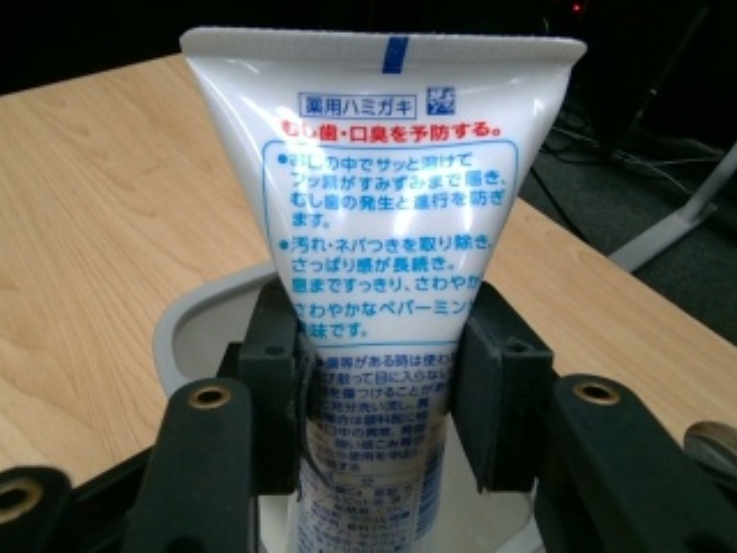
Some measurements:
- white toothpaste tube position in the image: (388, 220)
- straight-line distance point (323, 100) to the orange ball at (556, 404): Orange ball not found.
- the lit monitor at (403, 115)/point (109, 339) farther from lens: Lit monitor not visible.
